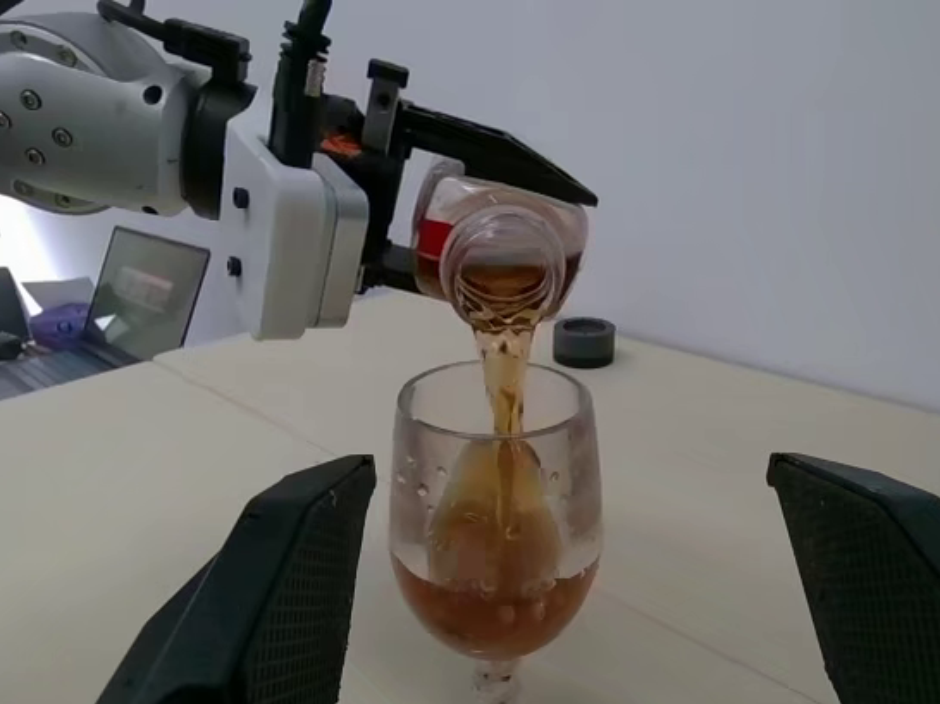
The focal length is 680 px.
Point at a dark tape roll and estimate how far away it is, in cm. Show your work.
Pixel: (582, 341)
Opposite edges: (553, 343), (613, 343)
Apparent size = 613 - 553 = 60 px
Actual size: about 6.1 cm
Distance = focal length * actual size / apparent size = 680 * 6.1 / 60 = 69.1 cm
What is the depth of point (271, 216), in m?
0.171
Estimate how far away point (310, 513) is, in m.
0.076
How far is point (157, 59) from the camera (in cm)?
22.8
